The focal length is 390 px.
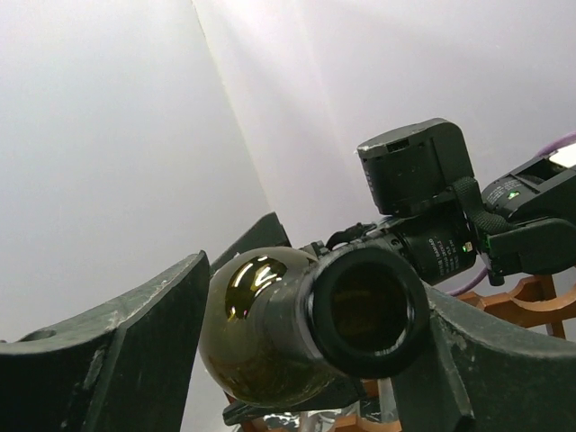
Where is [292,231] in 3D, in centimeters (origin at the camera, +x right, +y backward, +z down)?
(1.2, -92.6, 3.7)

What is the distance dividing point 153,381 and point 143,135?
2.294 feet

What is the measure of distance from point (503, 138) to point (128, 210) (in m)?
0.636

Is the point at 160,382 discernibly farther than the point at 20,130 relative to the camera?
No

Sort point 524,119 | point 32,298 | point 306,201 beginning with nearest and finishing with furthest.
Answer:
point 32,298, point 524,119, point 306,201

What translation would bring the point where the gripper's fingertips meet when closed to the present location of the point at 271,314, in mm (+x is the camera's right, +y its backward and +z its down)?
(-5, 24, 13)

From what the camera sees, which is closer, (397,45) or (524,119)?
(524,119)

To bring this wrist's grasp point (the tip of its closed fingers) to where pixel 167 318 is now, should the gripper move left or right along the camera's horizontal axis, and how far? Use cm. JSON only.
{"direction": "left", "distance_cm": 3.2}

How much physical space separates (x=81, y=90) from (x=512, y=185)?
660 millimetres

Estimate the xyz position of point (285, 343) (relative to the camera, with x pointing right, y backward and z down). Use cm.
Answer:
(-0.1, -11.2, 3.7)

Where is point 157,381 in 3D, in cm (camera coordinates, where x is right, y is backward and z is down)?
(-3.3, -9.8, 4.2)

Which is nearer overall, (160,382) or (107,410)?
(107,410)

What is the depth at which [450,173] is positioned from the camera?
270mm

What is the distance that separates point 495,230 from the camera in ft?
0.835

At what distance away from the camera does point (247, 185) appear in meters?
0.896

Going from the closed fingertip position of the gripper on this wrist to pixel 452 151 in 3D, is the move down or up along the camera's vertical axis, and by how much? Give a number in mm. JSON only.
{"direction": "up", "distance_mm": 64}

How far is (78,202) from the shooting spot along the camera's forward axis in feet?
2.037

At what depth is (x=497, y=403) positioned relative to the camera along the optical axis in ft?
0.195

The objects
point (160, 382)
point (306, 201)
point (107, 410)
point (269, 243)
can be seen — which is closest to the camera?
point (107, 410)

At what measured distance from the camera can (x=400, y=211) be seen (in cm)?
27.8

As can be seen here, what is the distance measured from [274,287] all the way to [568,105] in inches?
24.03

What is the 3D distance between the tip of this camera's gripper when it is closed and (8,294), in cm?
54.2

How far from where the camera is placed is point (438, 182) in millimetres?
269

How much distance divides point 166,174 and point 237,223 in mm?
187

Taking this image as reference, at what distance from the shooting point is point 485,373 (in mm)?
63

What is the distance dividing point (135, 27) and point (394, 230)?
708 millimetres

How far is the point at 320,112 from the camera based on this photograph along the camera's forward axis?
77.5cm
